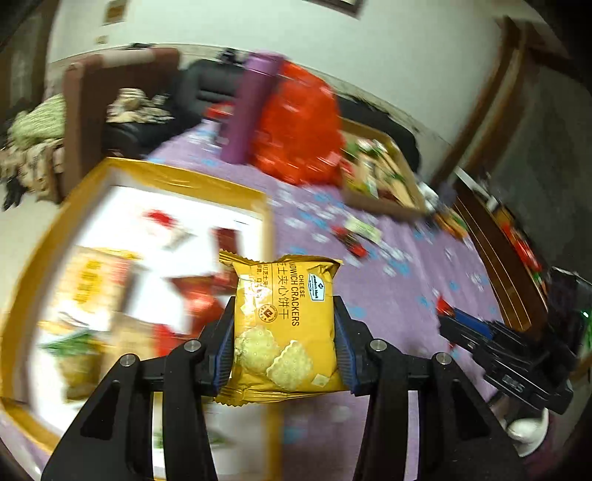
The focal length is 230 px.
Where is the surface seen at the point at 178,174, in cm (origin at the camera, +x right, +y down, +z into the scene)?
(-13.6, -8.8, 26.1)

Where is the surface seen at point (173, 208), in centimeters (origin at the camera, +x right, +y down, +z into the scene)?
(-14.2, -4.4, 26.4)

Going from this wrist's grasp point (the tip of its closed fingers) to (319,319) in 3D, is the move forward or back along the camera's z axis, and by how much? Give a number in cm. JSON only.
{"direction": "back", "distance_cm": 3.3}

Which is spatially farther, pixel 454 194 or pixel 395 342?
pixel 454 194

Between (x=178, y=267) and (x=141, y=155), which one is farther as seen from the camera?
(x=141, y=155)

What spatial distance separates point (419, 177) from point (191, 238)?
2.07 metres

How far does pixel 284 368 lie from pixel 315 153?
0.40m

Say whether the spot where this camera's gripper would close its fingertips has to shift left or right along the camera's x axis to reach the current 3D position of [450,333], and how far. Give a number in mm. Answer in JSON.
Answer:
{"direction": "right", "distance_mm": 153}

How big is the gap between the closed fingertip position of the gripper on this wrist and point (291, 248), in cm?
17.2

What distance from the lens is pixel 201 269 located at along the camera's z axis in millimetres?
224

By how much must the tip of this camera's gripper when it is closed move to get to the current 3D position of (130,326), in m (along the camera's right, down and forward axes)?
(-0.120, 0.030, 0.008)

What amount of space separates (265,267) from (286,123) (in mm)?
355

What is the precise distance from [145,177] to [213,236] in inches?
5.04

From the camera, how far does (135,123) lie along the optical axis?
87.5 centimetres

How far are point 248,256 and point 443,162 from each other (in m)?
1.86

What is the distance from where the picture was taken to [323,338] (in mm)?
94

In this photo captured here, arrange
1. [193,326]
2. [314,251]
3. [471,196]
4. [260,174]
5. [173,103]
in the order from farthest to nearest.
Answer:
1. [173,103]
2. [471,196]
3. [260,174]
4. [314,251]
5. [193,326]

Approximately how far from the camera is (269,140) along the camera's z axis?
400 millimetres

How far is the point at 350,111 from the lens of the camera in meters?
1.33

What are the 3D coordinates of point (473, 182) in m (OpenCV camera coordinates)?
(1.185, -0.380, 1.035)

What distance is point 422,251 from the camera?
1.361 feet

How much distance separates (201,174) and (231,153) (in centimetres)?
13.4

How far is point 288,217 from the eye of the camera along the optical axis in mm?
342

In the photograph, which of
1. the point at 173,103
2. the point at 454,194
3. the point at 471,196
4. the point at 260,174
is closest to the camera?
the point at 260,174

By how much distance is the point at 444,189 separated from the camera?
480 millimetres

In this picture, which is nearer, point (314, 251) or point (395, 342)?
point (395, 342)

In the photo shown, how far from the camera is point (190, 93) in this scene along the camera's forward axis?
1.17 metres
